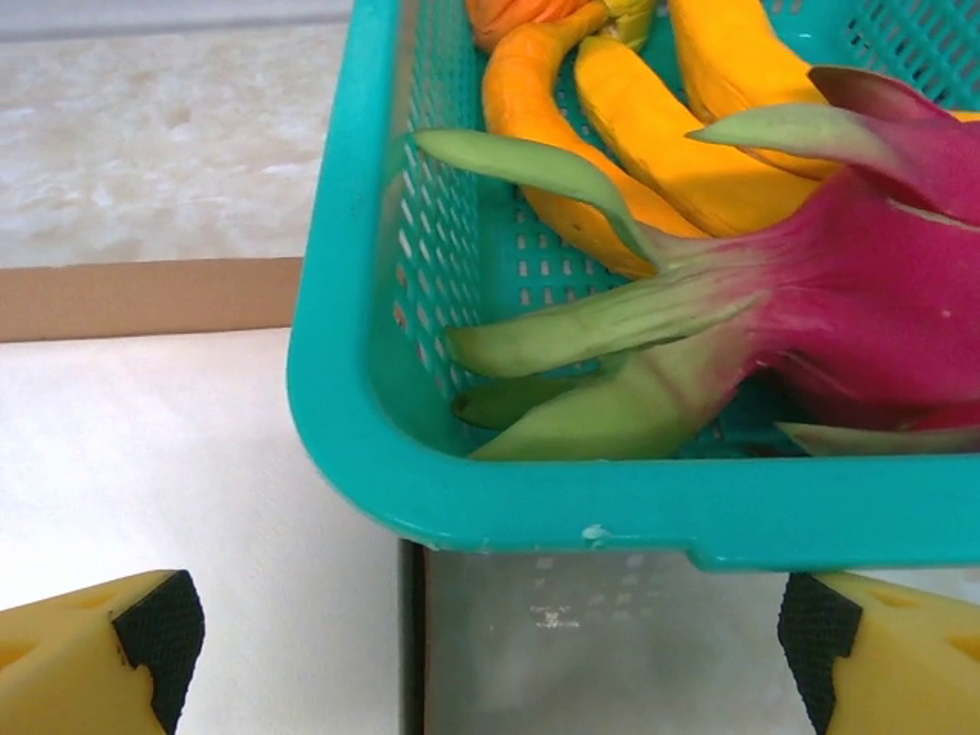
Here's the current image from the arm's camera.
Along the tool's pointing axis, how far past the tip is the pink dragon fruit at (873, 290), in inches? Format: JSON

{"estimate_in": 2.4}

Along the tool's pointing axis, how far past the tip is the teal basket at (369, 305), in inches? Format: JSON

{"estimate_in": 1.2}

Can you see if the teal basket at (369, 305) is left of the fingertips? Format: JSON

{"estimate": true}

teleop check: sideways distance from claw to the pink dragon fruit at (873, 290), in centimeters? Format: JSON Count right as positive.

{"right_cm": 8.7}

